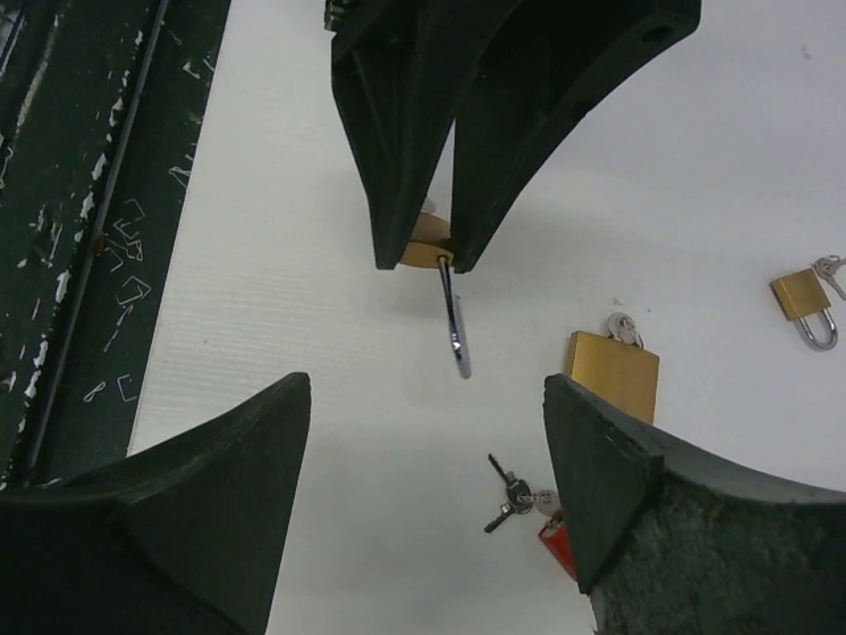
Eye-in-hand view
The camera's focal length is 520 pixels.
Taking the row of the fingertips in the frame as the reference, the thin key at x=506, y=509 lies below it.
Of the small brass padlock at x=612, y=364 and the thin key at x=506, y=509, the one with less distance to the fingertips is the thin key.
